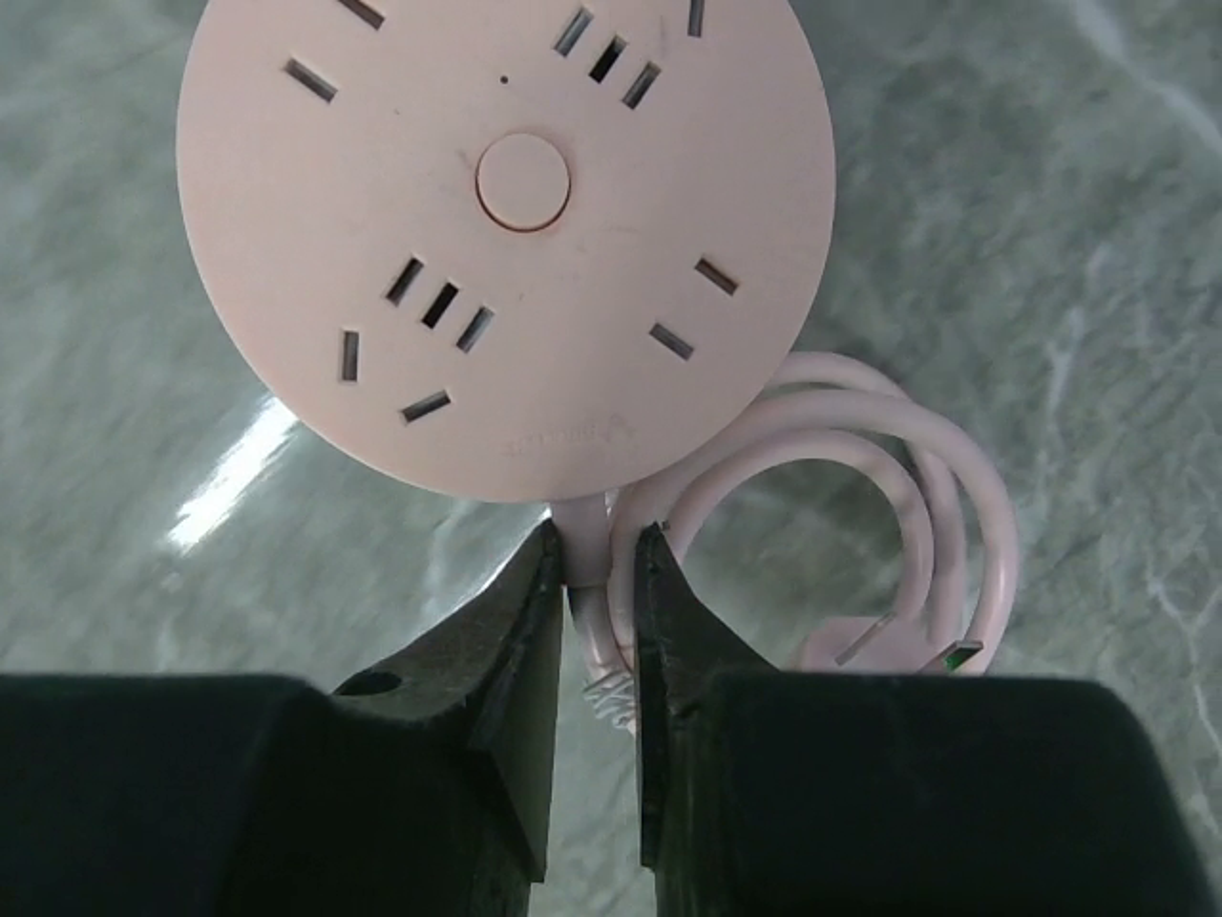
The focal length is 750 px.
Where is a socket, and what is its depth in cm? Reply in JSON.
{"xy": [499, 234], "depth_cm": 11.4}
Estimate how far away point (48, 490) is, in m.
0.183
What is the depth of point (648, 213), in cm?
11.4
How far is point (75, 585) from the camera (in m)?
0.194
